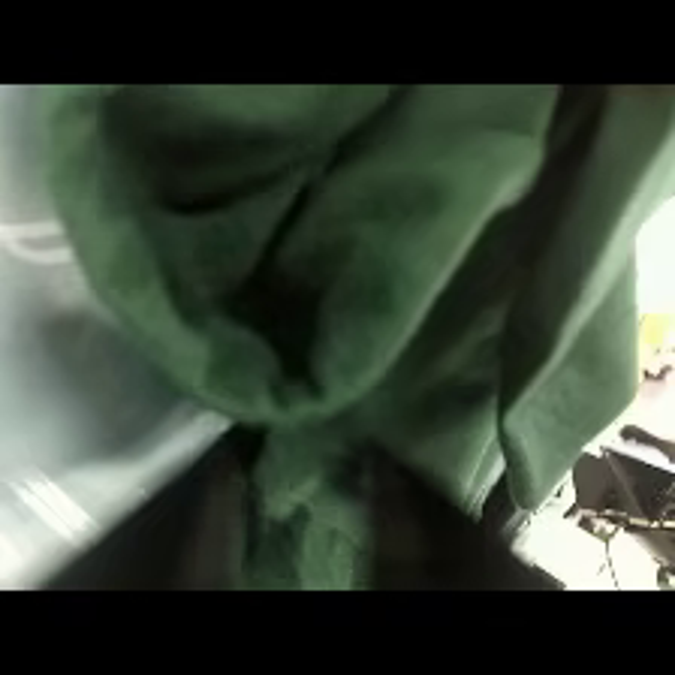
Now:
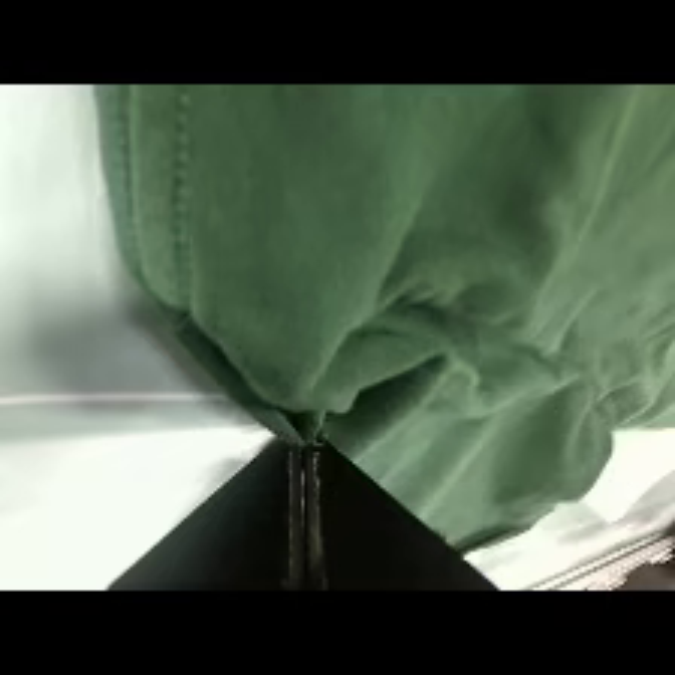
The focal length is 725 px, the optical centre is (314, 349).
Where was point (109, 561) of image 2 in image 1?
out of view
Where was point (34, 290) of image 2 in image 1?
out of view
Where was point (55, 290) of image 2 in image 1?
out of view
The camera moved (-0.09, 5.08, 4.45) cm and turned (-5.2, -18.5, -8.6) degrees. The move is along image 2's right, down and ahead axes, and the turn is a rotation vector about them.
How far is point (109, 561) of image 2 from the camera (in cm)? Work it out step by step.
Match in image 1: out of view, so can't triangulate
Estimated depth ≈ 17.5 cm
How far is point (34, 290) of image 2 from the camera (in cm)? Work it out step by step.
Match in image 1: out of view, so can't triangulate
Estimated depth ≈ 11.4 cm
